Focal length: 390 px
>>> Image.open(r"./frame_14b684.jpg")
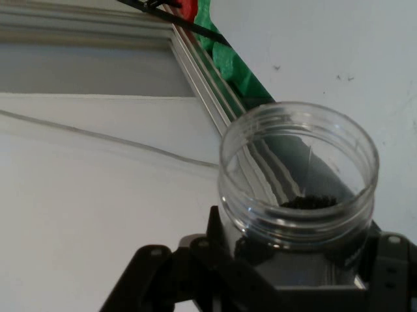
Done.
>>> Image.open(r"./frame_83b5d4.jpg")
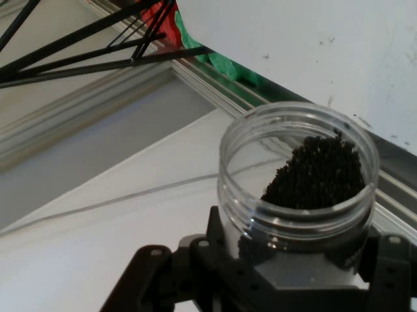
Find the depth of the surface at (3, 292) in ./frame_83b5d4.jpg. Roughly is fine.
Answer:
Roughly 69 centimeters.
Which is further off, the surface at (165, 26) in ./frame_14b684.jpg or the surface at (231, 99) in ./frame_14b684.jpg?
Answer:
The surface at (165, 26) in ./frame_14b684.jpg.
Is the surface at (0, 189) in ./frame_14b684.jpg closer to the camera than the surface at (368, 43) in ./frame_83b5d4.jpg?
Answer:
No.
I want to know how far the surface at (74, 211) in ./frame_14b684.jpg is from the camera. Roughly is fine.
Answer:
Roughly 60 centimeters.
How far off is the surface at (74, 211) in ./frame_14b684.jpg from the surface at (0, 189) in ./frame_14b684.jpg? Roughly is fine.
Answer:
Roughly 12 centimeters.
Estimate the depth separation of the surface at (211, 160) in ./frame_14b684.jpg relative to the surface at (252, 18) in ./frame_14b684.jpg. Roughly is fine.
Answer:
Roughly 15 centimeters.
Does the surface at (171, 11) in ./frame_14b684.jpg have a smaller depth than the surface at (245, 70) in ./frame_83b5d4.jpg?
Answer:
No.
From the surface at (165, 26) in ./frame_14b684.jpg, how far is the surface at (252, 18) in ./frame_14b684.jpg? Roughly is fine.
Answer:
Roughly 52 centimeters.
